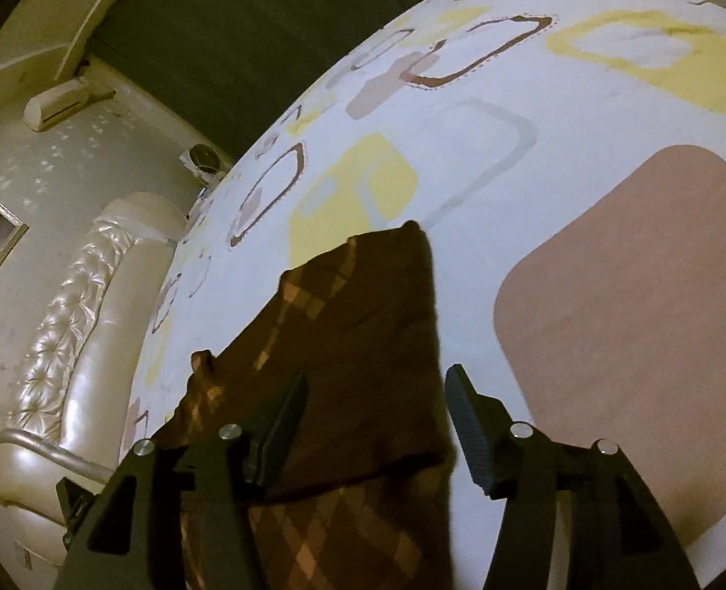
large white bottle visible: No.
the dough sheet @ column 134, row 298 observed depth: Not in view.
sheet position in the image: column 478, row 137
